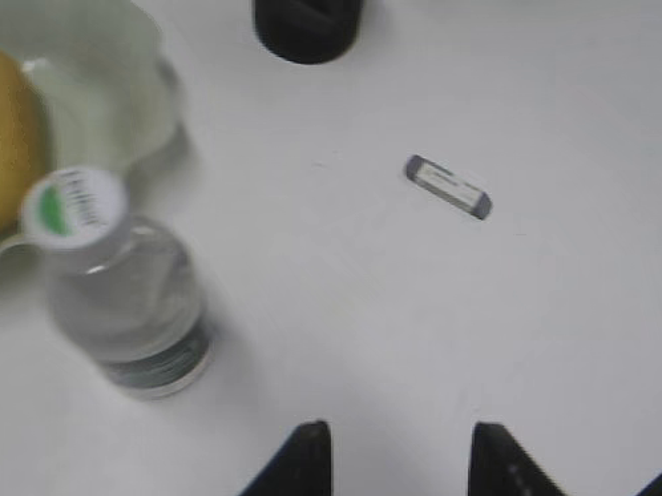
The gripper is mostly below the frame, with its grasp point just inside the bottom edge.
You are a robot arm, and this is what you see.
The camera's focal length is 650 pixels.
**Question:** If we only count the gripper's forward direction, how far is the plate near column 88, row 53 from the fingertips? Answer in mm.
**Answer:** 334

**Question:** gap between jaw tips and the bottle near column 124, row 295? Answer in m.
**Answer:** 0.170

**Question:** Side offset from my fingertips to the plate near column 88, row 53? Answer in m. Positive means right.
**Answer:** -0.189

